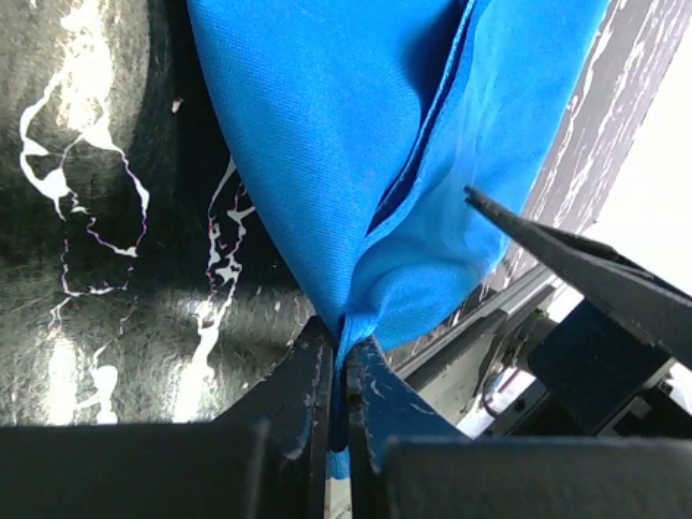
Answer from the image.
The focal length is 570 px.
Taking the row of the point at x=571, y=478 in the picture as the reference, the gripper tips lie above it.
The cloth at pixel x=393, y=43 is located 3.3 inches from the end effector's fingertips.
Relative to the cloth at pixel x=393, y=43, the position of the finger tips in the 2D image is lower.
